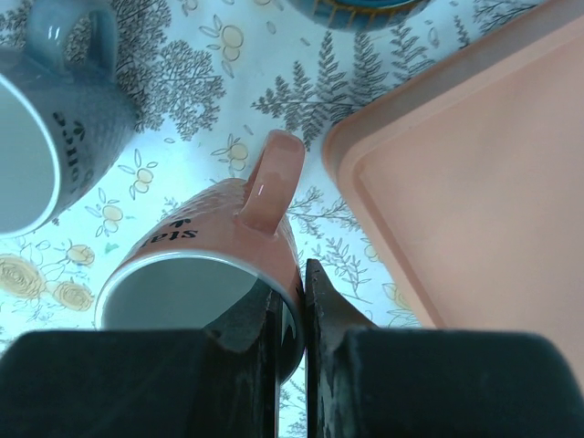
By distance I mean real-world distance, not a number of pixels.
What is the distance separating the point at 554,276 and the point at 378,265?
0.11m

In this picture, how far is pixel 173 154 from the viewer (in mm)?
210

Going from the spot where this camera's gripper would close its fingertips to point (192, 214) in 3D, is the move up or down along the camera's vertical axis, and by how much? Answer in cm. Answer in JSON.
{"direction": "up", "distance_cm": 2.2}

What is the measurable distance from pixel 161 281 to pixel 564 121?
0.20 meters

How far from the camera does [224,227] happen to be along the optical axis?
0.11 meters

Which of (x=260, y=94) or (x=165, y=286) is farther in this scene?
(x=260, y=94)

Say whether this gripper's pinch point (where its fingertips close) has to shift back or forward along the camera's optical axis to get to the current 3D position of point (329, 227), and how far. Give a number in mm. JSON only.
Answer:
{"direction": "forward", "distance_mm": 78}

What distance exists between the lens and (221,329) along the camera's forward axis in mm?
77

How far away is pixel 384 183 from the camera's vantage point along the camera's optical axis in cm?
19.7

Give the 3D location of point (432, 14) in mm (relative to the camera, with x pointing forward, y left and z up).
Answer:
(173, -67, 102)

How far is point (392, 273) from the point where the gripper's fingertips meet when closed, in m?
0.09

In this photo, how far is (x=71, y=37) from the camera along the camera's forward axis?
18.4 cm

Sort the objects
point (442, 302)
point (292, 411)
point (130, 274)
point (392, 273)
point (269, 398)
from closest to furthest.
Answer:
point (269, 398)
point (130, 274)
point (392, 273)
point (442, 302)
point (292, 411)

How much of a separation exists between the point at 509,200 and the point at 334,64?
12.3 cm

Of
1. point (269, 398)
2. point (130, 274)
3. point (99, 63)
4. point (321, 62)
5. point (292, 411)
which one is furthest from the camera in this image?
point (292, 411)

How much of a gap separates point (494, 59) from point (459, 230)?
3.65 inches

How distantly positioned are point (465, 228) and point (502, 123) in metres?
0.06

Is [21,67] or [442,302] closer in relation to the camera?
[21,67]

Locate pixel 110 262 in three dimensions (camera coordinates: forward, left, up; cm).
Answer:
(24.6, 12.8, -2.7)

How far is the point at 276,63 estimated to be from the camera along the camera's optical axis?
7.32 inches

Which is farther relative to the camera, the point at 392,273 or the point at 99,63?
the point at 392,273

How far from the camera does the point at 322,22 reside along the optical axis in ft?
0.49

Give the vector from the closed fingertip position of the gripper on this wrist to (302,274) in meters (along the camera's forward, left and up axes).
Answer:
(0.090, -0.006, -0.015)

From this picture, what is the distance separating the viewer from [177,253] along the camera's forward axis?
10.0cm

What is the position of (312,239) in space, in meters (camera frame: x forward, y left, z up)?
(0.232, -0.011, -0.011)

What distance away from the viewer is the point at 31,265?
0.821ft
